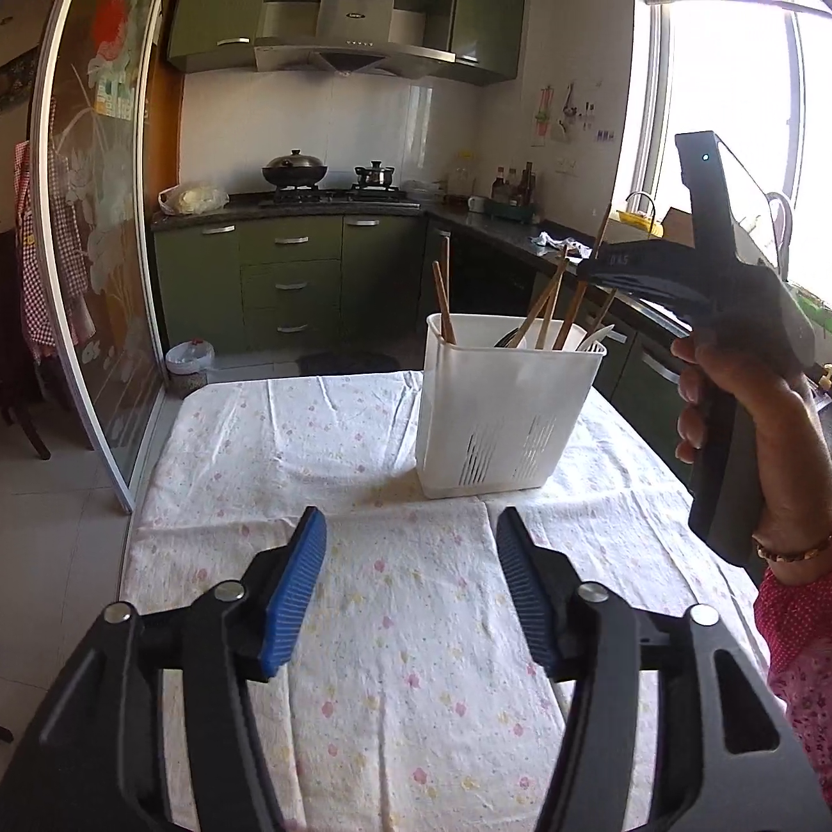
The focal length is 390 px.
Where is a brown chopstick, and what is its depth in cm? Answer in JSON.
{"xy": [443, 307], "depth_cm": 26.1}
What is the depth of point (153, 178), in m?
1.301
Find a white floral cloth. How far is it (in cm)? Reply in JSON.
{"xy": [411, 709], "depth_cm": 20.8}
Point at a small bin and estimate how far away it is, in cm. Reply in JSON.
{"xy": [500, 411], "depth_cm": 31.0}
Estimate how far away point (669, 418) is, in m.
0.678
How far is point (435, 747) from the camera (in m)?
0.185
